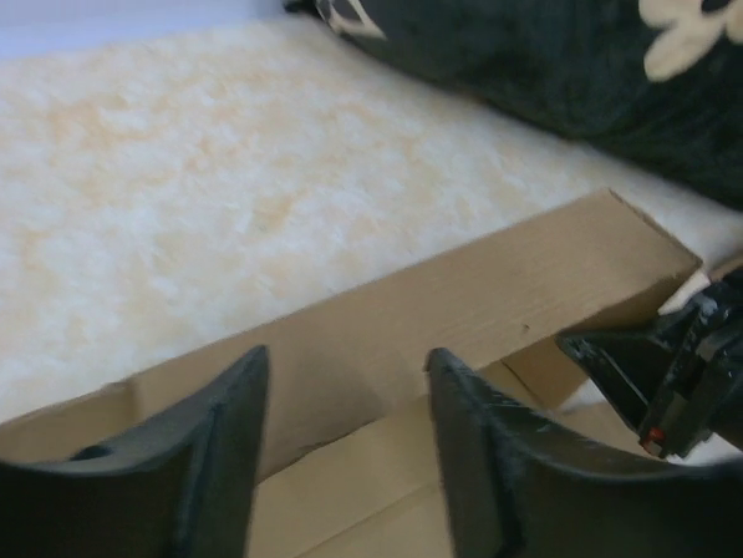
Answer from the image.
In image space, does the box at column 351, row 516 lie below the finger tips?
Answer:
yes
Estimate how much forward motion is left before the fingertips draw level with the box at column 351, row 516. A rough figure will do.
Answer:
roughly 0.02 metres
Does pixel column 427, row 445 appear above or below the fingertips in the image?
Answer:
below
